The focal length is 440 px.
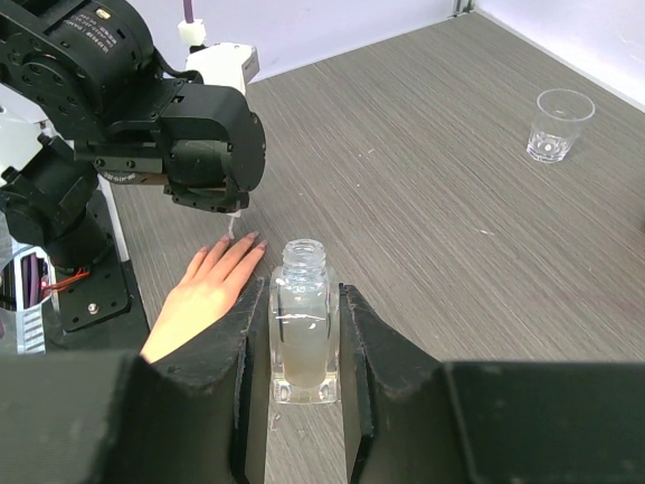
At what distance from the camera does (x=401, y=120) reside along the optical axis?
62.8 cm

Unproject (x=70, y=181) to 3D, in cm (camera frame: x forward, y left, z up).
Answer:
(40.6, 23.7, 5.7)

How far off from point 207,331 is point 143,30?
0.860ft

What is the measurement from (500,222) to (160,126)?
15.16 inches

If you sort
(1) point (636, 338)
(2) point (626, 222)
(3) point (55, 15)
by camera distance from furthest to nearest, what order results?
(2) point (626, 222) > (1) point (636, 338) > (3) point (55, 15)

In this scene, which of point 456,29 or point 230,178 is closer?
point 230,178

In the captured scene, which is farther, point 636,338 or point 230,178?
point 636,338

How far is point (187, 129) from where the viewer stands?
27.9 cm

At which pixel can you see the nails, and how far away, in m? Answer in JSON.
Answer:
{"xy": [253, 235], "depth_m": 0.501}

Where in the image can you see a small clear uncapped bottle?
[305, 332]

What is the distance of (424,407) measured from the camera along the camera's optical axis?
0.137ft

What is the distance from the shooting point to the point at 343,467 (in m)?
0.356

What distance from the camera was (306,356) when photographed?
12.7 centimetres

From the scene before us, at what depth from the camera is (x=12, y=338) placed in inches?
17.58

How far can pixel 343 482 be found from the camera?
1.146 feet

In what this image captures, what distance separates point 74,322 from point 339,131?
408 mm

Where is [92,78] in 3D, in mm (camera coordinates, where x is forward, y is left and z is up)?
(246, 132, 94)

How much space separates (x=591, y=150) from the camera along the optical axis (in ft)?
1.865

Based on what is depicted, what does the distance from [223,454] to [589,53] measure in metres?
0.826
